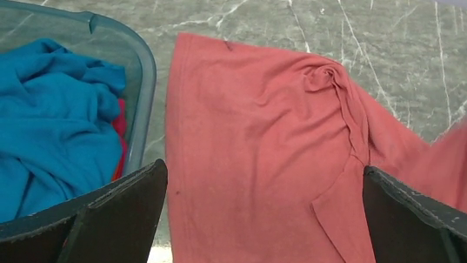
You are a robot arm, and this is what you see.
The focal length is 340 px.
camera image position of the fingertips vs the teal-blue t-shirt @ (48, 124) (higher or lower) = lower
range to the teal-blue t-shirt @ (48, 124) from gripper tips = 22.2 cm
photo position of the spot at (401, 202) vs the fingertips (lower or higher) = lower
